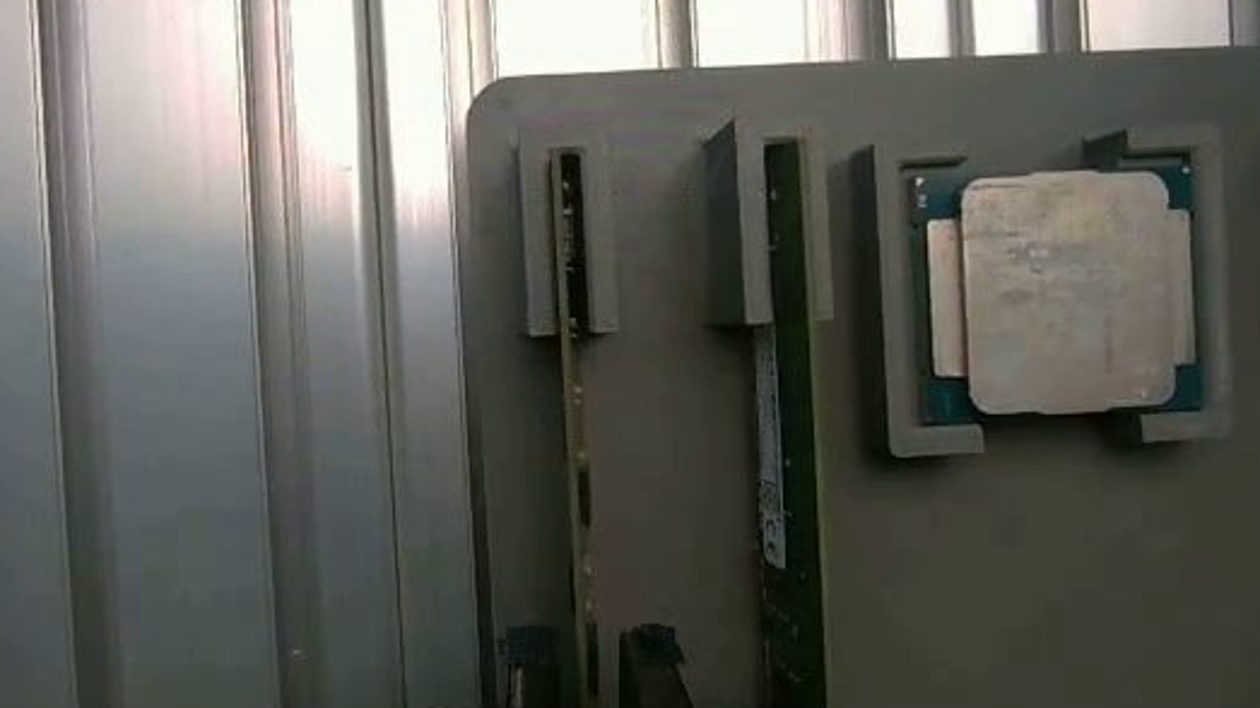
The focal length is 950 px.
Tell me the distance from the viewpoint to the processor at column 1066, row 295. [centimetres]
16.9
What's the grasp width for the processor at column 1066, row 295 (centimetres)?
5.0
